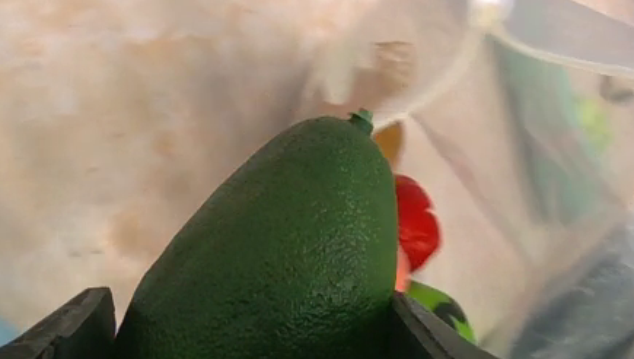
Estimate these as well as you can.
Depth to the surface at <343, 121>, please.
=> About 5.8 in.
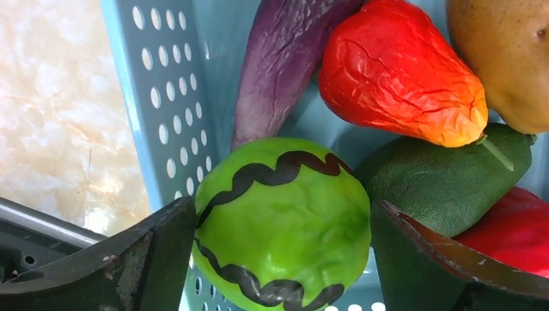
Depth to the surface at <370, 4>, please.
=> About 6.2 in.
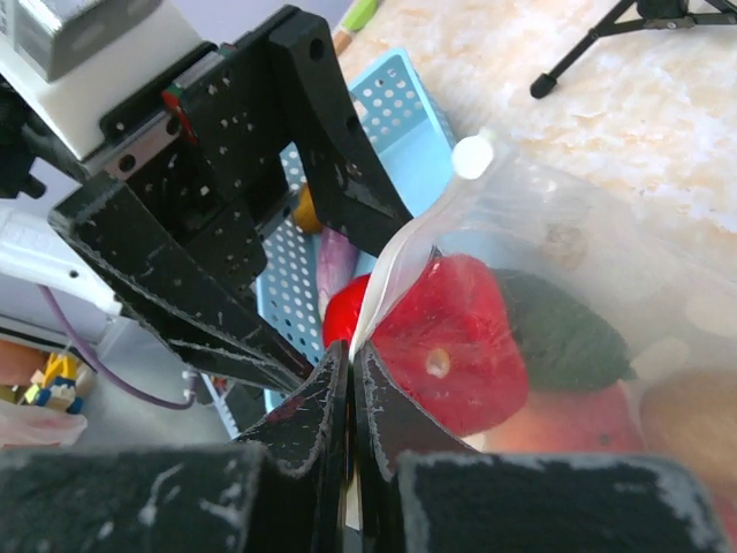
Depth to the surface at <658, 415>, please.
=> About 10.6 in.
